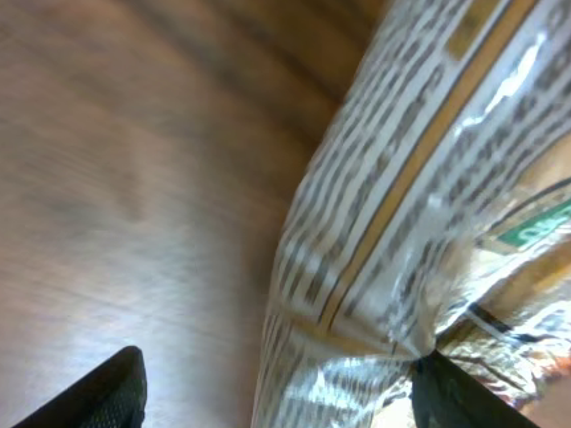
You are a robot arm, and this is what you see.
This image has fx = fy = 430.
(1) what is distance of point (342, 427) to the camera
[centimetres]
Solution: Maybe 10.4 centimetres.
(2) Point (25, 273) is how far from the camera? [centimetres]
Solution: Around 10.3 centimetres.
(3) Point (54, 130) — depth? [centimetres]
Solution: It's roughly 8.2 centimetres from the lens.
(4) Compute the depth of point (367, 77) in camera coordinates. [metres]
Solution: 0.084 metres.
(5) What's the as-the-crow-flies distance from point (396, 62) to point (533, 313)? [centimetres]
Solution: Roughly 11.7 centimetres in a straight line.
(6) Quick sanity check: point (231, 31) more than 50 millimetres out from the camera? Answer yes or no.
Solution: Yes.
